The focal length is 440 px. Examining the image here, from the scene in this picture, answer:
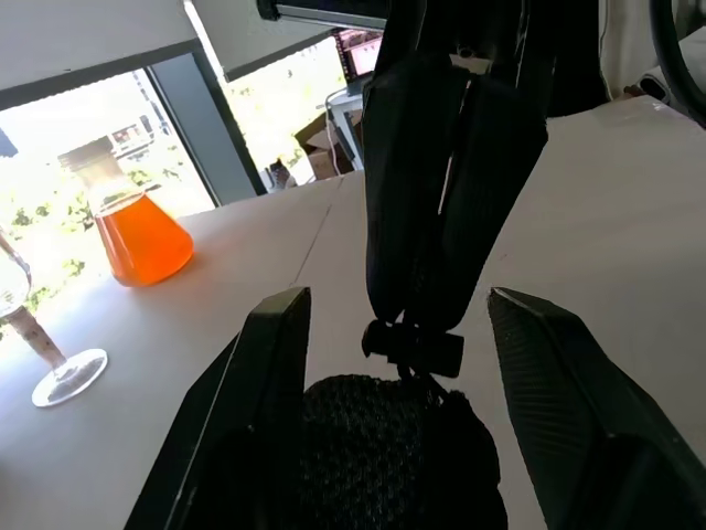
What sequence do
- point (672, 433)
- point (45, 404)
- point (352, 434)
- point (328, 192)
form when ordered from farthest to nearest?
point (328, 192) → point (45, 404) → point (352, 434) → point (672, 433)

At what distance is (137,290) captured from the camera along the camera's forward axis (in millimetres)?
501

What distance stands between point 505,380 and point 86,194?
492mm

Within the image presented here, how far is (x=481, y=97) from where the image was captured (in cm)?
7.1

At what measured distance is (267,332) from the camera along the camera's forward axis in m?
0.078

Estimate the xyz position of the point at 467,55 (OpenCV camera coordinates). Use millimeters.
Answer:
(23, -42, 86)

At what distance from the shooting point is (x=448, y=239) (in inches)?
3.04

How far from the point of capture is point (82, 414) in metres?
0.334

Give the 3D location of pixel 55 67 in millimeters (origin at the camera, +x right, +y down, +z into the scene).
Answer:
(-581, -388, 834)

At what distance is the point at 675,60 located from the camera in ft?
0.385

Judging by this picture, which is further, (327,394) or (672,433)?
(327,394)

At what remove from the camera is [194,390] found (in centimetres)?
7.1

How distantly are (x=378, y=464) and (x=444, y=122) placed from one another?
6.0 centimetres

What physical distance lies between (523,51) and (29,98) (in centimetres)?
98.8

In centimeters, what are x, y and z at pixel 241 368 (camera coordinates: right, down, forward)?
(-1.9, 1.7, 7.4)

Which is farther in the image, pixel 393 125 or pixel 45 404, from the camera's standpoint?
pixel 45 404

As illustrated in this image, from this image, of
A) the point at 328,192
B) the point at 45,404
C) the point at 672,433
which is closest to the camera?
the point at 672,433

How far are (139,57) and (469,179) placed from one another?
3.918 ft

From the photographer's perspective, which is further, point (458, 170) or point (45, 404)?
point (45, 404)

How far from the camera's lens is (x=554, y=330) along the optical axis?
7.7cm

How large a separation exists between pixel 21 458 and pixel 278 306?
34.6 centimetres

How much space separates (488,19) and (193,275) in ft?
1.490

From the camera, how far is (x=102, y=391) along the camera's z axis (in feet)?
1.160
